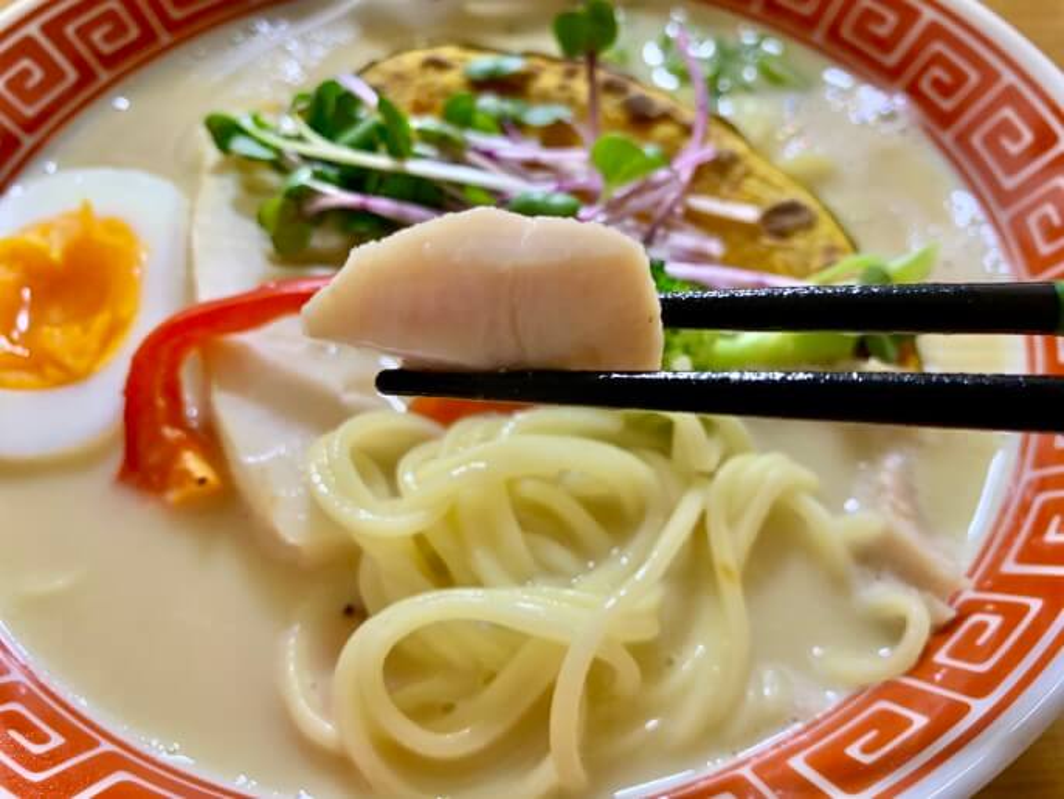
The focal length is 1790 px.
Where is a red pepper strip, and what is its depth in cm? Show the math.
Pixel: (163, 394)
Edges: (135, 486), (269, 283)
Apparent size = sqrt((269 - 135)^2 + (486 - 283)^2) = 243 px
Physical size ≈ 4.1 cm
Distance from the camera = focal length * physical size / apparent size = 1790 * 4.1 / 243 = 30.2 cm
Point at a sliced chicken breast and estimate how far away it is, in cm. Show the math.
Pixel: (270, 374)
Edges: (211, 148), (314, 563)
Apparent size = sqrt((314 - 211)^2 + (563 - 148)^2) = 428 px
Physical size ≈ 7.4 cm
Distance from the camera = focal length * physical size / apparent size = 1790 * 7.4 / 428 = 30.9 cm
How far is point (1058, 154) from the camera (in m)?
0.333
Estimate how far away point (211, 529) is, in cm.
29.9
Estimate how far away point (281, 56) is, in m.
0.376
